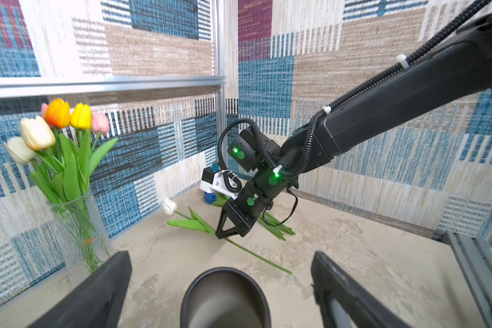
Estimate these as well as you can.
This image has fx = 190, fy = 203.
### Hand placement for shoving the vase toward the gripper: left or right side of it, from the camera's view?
Left.

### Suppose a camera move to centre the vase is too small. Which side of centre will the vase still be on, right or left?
Left.

